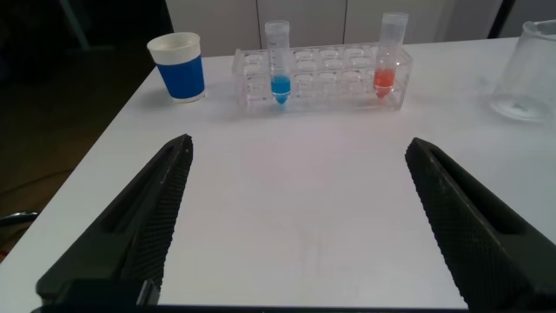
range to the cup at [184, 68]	420 mm
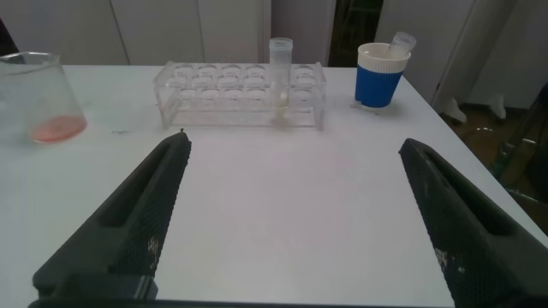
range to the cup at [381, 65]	403 mm
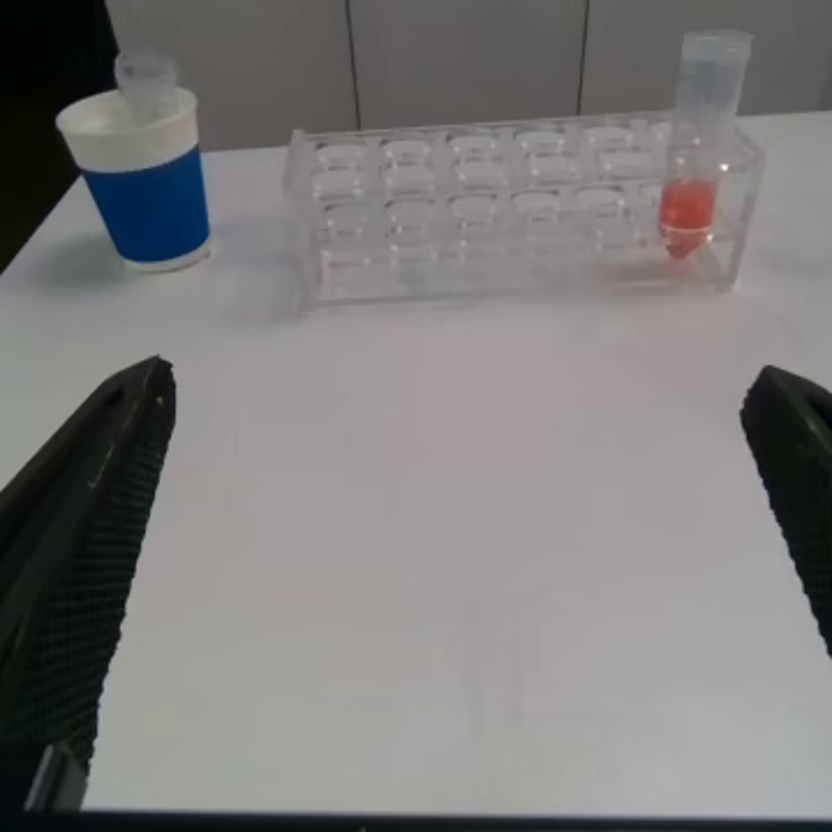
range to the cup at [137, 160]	408 mm
